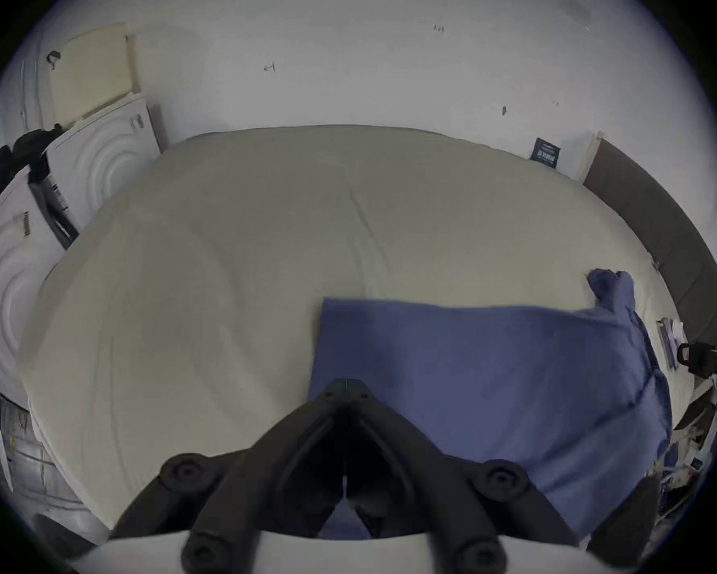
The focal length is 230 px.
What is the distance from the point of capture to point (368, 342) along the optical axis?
0.651 feet

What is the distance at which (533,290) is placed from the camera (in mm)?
257

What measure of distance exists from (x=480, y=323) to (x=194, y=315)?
30.8cm

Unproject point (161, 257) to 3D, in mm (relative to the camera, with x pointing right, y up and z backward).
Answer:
(-295, 45, -256)

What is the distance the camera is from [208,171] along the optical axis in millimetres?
435

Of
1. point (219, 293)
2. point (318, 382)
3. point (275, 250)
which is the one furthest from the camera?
point (275, 250)

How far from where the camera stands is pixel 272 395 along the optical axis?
0.17m

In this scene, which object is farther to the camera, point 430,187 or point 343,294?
point 430,187

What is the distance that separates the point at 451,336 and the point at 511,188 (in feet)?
1.65

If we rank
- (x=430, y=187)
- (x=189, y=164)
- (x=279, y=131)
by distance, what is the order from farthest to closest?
(x=279, y=131) → (x=189, y=164) → (x=430, y=187)

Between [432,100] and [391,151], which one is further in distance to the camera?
[432,100]

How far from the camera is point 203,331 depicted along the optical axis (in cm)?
19.7

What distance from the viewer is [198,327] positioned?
7.83 inches

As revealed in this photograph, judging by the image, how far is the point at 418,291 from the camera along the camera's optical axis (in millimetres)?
244

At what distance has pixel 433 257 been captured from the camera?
10.96 inches

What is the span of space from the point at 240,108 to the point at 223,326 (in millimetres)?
1020

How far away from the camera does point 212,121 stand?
2.367 feet

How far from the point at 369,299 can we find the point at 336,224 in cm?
13.1

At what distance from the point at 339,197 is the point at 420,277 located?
192 mm

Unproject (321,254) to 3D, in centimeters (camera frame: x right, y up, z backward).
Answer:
(-4.4, 3.9, -26.9)

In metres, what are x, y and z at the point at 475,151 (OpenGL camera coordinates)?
(0.421, 0.478, -0.651)

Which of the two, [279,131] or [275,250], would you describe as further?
[279,131]

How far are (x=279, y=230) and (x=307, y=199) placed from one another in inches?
3.34
